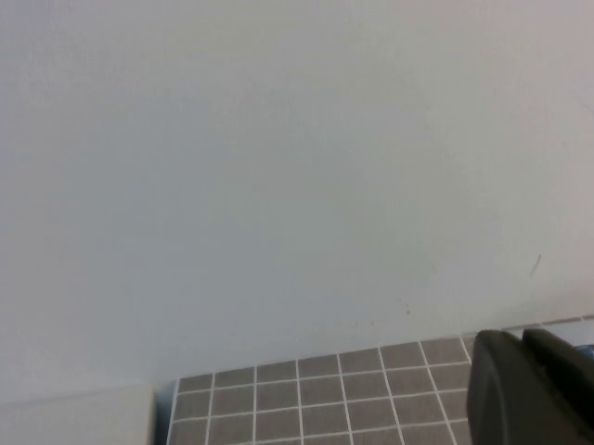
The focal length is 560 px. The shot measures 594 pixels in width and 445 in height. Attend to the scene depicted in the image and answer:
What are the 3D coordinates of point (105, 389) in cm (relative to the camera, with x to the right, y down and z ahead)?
(-21.6, 18.5, 65.0)

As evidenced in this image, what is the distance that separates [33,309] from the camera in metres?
0.579

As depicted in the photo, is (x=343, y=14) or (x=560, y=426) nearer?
(x=560, y=426)

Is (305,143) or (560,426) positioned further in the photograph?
(305,143)

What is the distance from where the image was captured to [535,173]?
0.540 meters

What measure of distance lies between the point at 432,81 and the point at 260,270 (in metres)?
0.247

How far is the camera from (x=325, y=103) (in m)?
0.477

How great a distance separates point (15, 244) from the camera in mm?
531

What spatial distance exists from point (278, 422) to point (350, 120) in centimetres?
32.0

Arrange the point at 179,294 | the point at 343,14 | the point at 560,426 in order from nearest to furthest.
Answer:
the point at 560,426 → the point at 343,14 → the point at 179,294

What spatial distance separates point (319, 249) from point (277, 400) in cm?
17.8

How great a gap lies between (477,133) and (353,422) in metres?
0.310

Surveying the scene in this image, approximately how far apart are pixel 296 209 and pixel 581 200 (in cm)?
28.6

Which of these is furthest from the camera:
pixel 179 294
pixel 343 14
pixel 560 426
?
pixel 179 294

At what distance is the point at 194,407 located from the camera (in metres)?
0.620

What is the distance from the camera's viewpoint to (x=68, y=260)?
54.8 centimetres

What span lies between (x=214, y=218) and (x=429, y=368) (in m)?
0.295

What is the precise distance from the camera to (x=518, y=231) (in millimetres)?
579

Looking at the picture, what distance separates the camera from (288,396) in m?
0.616

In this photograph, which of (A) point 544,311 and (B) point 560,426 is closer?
(B) point 560,426

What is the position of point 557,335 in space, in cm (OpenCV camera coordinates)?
(30.0, 12.0, 64.3)

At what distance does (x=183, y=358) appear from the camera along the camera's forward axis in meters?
0.638

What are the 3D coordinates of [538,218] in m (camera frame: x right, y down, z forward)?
(0.249, -0.012, 0.572)
